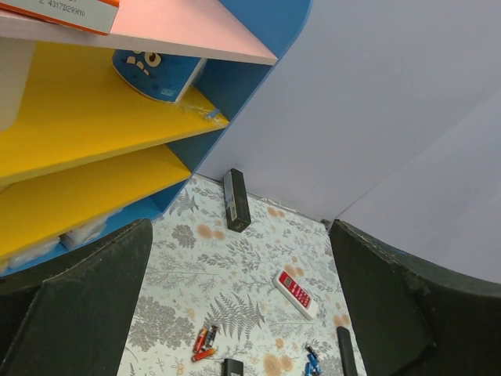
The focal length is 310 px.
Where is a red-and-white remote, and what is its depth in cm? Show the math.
Pixel: (298, 297)
Edges: (276, 275), (316, 314)
Apparent size = sqrt((316 - 276)^2 + (314 - 275)^2) = 56 px
Real size: about 13.5 cm
Depth = focal length * real size / apparent size = 310 * 13.5 / 56 = 74.7 cm
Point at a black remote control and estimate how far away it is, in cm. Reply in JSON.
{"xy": [343, 333], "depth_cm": 76.8}
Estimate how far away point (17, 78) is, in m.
0.23
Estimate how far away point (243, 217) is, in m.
0.77
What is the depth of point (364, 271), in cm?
10.9
